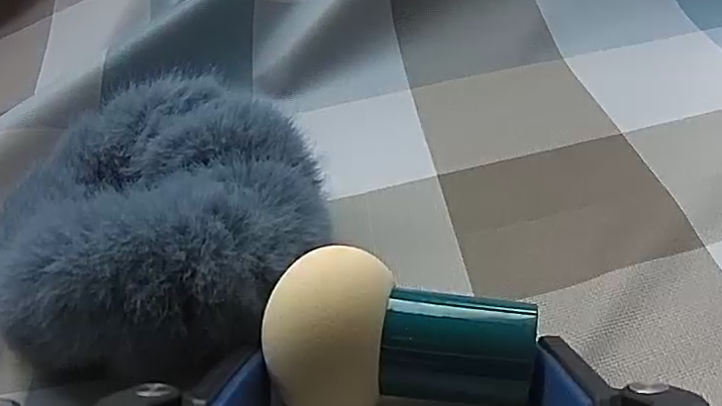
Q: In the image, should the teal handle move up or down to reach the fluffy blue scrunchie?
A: Up.
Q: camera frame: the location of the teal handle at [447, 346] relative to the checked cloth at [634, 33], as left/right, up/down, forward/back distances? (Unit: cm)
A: 8.7 centimetres left; 9.1 centimetres down; 15.3 centimetres back.
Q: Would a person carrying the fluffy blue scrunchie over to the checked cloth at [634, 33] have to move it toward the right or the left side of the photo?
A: Right.
